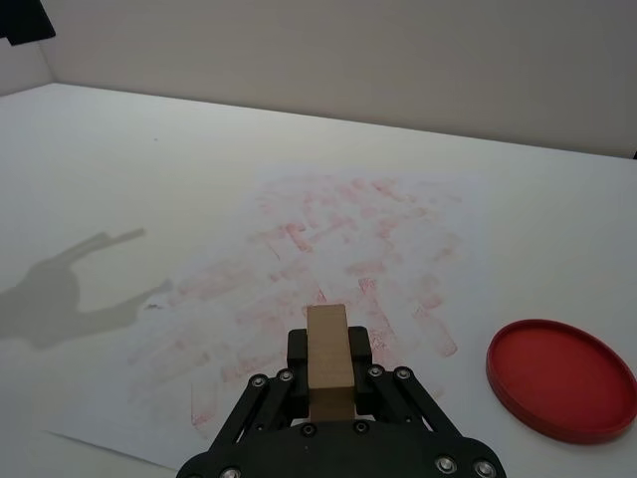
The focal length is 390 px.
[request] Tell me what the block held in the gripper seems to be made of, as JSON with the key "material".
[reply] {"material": "wood"}
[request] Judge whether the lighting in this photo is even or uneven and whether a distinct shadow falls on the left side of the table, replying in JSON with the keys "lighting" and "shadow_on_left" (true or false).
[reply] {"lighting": "uneven", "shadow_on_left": true}
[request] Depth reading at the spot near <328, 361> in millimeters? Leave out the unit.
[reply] 149
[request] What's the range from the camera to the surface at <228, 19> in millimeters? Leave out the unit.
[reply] 511
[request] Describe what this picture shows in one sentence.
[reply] A black gripper holds a light brown block over a white sheet covered in reddish smudges on a pale table, with a round, shallow red dish or lid to the right.
